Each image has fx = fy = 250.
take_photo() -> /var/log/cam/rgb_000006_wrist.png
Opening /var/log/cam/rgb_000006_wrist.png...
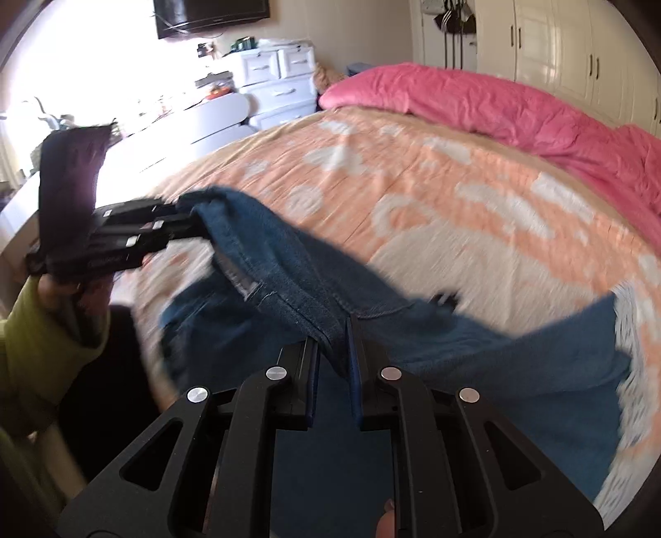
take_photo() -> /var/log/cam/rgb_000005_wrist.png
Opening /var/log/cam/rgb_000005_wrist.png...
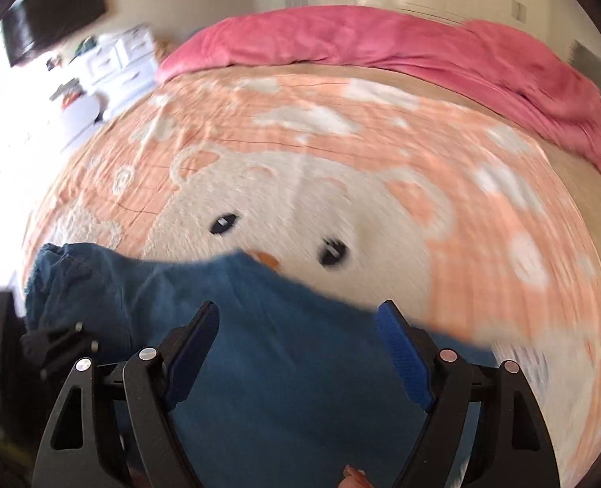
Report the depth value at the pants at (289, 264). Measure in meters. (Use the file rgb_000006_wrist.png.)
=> 0.13 meters
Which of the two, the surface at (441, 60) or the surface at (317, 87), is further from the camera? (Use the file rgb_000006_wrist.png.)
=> The surface at (441, 60)
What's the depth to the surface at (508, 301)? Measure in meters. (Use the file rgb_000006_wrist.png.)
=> 0.22 meters
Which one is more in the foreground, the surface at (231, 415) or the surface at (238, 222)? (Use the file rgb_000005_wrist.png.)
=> The surface at (231, 415)
